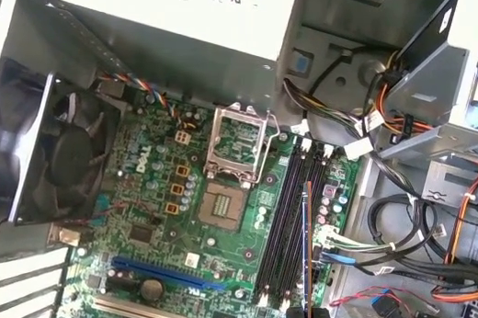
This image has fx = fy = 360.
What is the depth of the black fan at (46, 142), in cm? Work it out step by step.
True size ≈ 8.8 cm
Edge pixels: (26, 223), (63, 80)
Apparent size = √((63 - 26)² + (223 - 80)²) = 148 px
Distance = focal length · true size / apparent size = 360 · 8.8 / 148 = 21.4 cm
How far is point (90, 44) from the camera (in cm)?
26.4
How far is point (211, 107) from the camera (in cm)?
35.6
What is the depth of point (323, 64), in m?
0.36
